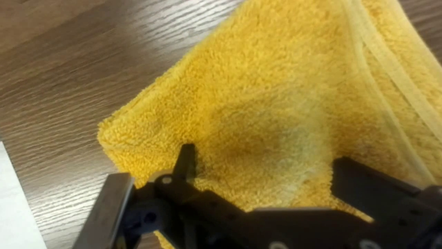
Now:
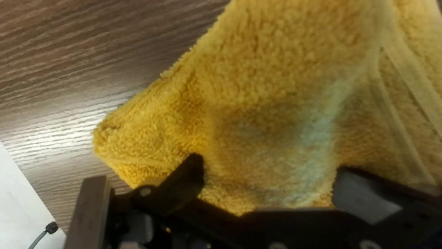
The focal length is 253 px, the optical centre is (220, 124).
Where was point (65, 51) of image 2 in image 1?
[77, 48]
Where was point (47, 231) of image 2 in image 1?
out of view
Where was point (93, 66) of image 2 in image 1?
[100, 59]
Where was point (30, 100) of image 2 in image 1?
[39, 97]
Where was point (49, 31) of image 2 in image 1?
[66, 33]
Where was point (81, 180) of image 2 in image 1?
[74, 177]
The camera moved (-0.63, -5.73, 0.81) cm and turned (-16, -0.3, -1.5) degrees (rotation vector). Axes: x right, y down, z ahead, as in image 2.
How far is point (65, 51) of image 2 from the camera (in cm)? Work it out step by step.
In image 1: (77, 48)
Lens distortion: small
Corrected for the turn = (77, 48) rotated by (16, 0.3, 1.5) degrees = (62, -43)
Parallax in y = -43 - 51 = -94 px
Pixels from centre = -43 - 124 = -167 px
Depth = (focal length * move down - pixels from centre * move ahead) / parallax = (253 * (-5.73) - (-167) * 0.81) / (-94) = (-1449.69 - (-135.27)) / (-94) = -1314.42 / (-94) = 14.0 cm
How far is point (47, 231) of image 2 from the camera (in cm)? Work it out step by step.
In image 1: out of view, so can't triangulate
Depth by eye: about 135.5 cm
